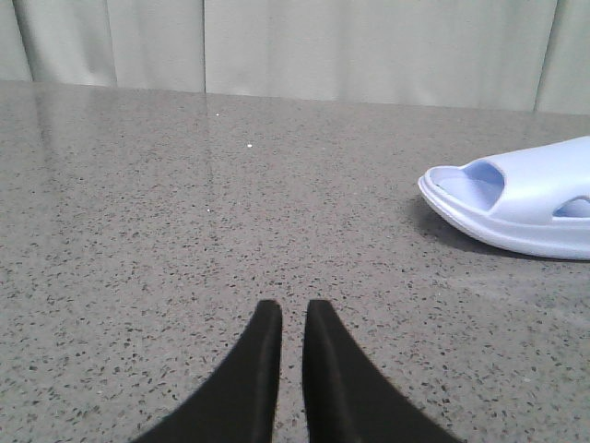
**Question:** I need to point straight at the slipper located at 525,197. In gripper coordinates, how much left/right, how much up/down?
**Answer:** Right: 14.2 centimetres / down: 2.2 centimetres.

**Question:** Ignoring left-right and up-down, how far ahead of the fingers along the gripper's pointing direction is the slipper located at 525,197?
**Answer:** 16.1 centimetres.

